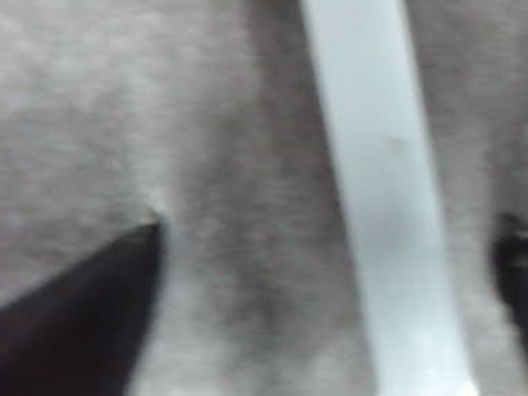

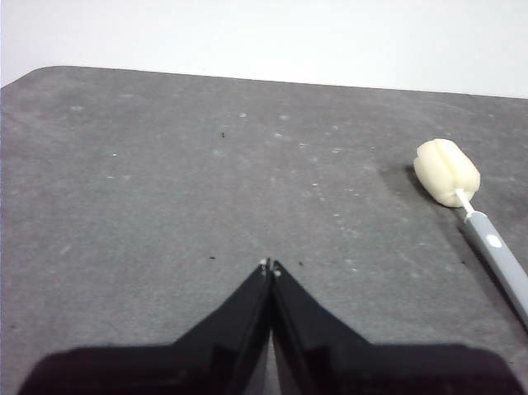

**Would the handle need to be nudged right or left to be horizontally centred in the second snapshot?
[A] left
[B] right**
A

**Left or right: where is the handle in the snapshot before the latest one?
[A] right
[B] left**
A

